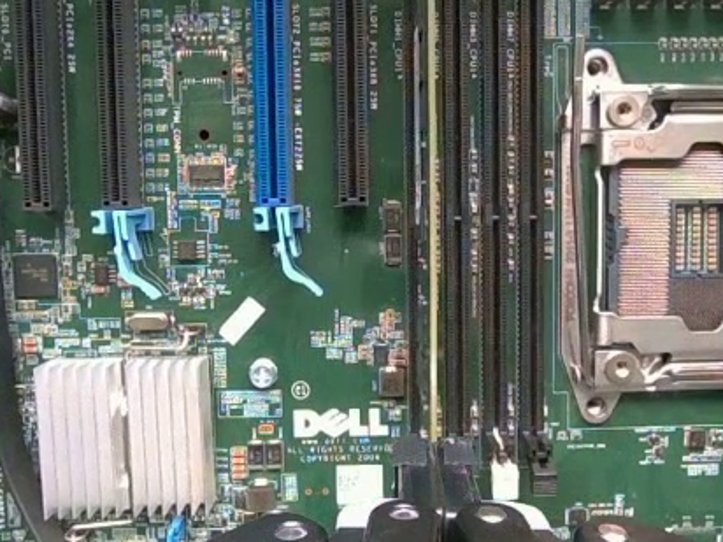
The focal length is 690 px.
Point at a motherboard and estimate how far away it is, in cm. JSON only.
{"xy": [400, 127], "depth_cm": 19.0}
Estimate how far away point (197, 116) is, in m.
0.188
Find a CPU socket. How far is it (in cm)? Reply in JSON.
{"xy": [697, 186], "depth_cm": 19.0}
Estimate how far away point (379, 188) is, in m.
0.191
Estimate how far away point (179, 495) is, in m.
0.186
